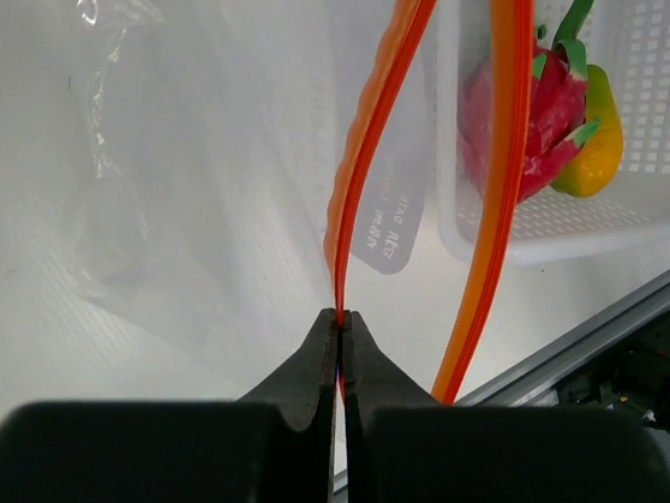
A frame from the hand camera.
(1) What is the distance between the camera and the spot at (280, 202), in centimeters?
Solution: 36.8 centimeters
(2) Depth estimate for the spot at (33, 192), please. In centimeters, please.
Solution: 31.1 centimeters
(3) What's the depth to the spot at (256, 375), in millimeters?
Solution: 396 millimeters
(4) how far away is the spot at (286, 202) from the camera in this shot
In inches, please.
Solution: 14.5 inches
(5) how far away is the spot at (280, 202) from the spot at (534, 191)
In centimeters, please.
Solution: 19.5 centimeters
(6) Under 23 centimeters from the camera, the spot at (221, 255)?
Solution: no
